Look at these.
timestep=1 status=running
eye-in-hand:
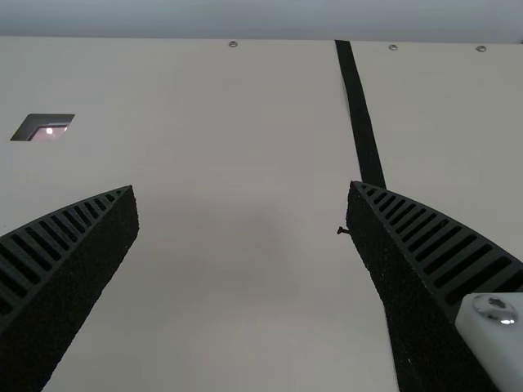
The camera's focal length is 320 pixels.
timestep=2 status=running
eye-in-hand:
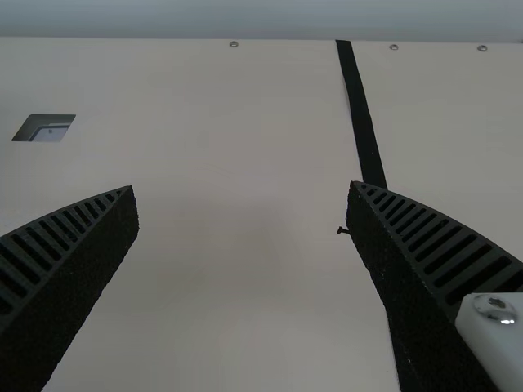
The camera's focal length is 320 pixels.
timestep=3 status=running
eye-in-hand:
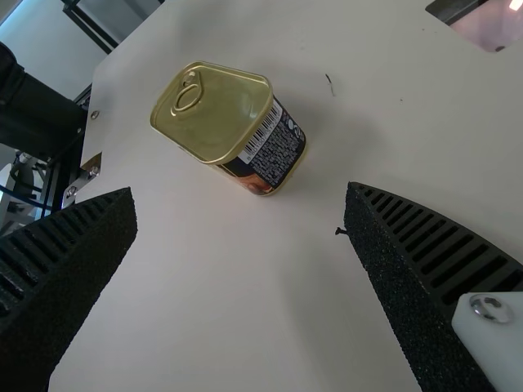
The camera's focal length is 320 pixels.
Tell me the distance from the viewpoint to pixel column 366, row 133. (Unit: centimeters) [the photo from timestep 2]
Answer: 38.9 cm.
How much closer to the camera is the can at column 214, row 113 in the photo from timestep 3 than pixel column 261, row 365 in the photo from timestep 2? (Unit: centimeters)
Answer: 5.0 cm.
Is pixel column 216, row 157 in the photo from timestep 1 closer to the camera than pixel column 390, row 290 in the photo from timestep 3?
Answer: No.
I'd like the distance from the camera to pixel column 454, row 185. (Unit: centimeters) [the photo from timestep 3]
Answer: 14.4 cm.
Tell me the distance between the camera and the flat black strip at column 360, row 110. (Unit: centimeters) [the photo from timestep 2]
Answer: 41.5 cm.
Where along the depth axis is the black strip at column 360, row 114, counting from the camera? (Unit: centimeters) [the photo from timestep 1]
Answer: 40.9 cm.
